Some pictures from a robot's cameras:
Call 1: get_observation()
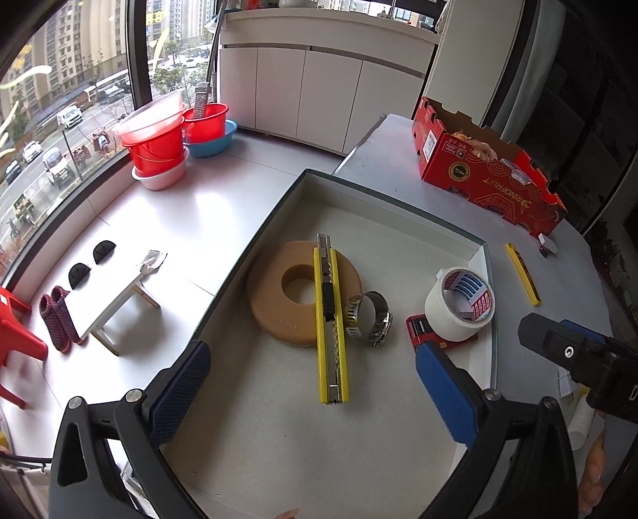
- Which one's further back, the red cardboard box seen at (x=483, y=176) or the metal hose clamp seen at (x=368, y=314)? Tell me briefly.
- The red cardboard box.
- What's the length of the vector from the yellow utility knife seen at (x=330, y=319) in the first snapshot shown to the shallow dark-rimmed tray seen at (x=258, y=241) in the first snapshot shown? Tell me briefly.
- About 7.7 centimeters apart.
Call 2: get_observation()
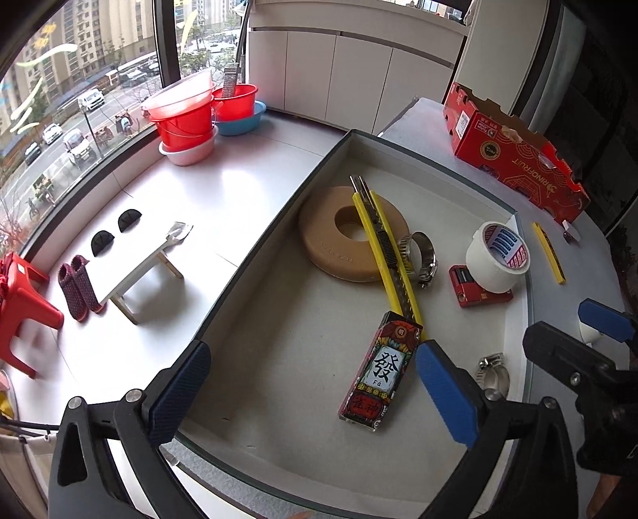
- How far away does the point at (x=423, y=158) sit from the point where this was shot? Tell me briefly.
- Looks like 22.1 centimeters.
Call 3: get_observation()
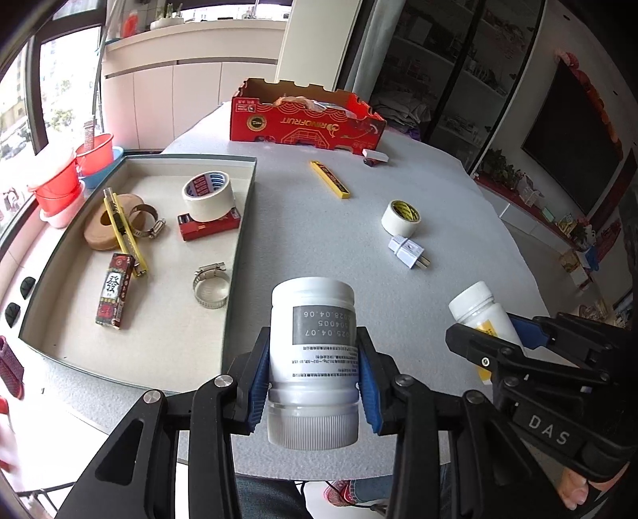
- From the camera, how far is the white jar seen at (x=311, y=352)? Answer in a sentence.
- It's about 8.6 centimeters away.
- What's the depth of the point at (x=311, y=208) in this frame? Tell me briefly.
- 31.2 centimeters or so.
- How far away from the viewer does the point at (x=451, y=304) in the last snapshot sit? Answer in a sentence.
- It's about 14.2 centimeters away.
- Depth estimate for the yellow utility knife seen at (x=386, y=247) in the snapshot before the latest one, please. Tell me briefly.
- Somewhere near 15.3 centimeters.
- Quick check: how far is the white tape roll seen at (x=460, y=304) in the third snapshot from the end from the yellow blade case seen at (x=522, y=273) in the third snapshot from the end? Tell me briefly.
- roughly 17.8 centimeters
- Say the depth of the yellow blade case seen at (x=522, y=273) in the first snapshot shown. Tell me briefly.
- Looks like 25.2 centimeters.
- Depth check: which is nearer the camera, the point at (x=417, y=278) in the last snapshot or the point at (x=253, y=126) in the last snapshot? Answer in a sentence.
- The point at (x=417, y=278) in the last snapshot is nearer the lens.
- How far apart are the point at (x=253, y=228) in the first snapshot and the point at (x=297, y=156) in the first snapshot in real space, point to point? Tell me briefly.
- Just about 59.6 centimeters.
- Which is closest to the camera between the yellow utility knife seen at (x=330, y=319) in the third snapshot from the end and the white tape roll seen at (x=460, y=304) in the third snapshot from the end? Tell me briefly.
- The yellow utility knife, by the look of it.
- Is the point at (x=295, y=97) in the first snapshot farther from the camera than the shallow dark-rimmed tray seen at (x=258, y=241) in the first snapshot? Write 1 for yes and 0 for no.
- 1
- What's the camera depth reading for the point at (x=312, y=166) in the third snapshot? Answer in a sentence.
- It's roughly 38.5 centimeters from the lens.
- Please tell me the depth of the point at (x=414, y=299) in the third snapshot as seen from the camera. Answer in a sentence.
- I'd say 25.5 centimeters.
